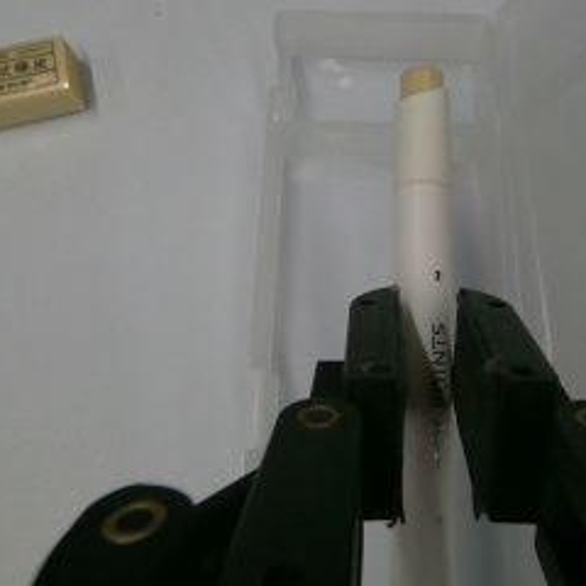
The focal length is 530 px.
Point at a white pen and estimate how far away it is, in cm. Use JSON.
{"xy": [426, 184], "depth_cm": 9.3}
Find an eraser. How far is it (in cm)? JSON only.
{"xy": [25, 81], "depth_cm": 17.1}
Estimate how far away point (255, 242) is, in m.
0.170
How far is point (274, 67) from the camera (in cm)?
19.0
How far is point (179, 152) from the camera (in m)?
0.179
